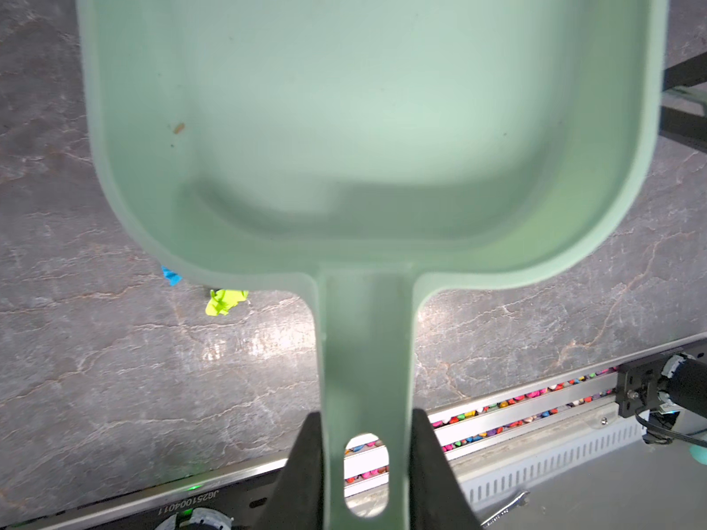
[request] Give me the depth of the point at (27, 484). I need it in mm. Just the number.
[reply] 220
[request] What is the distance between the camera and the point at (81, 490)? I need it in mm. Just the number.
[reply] 230
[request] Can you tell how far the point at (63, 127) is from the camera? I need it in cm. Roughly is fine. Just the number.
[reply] 19
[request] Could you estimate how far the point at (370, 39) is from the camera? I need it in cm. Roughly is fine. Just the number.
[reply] 9
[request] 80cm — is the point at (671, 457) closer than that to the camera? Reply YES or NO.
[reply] YES.
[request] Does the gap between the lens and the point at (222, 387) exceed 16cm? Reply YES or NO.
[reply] YES.
